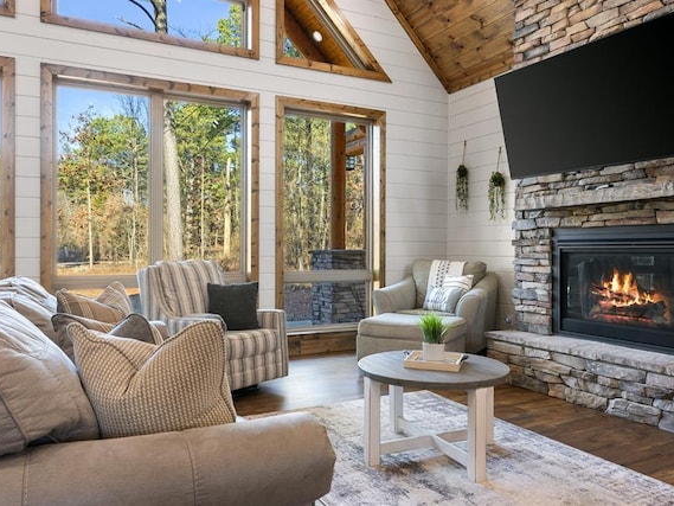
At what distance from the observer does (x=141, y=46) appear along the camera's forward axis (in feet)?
14.8

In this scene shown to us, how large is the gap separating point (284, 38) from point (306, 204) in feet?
5.09

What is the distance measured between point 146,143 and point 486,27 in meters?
3.15

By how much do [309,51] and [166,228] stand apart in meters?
2.23

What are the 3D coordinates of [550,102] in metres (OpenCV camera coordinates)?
(1.49, -1.05, 3.90)

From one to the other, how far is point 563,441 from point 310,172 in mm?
3356

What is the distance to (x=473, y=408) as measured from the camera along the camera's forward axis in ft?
7.99

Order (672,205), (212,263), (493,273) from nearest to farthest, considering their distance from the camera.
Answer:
(672,205) → (212,263) → (493,273)

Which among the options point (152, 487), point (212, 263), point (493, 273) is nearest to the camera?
point (152, 487)

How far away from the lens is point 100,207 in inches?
178

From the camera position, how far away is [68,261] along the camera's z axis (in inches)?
174

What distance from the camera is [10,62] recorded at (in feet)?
13.3

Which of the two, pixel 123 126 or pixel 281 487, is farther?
pixel 123 126

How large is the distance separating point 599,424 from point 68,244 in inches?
156

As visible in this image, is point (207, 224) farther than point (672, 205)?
Yes

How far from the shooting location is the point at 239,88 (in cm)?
490

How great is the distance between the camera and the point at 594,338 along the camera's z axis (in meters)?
3.98

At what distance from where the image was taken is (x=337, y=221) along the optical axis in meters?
5.58

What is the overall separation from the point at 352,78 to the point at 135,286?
110 inches

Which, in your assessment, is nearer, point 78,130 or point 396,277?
point 78,130

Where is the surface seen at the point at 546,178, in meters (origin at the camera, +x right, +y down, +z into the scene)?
(1.59, -0.57, 4.26)

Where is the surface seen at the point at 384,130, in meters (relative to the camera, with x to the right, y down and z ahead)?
(0.47, -1.22, 5.58)

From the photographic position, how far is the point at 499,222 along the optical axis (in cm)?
526
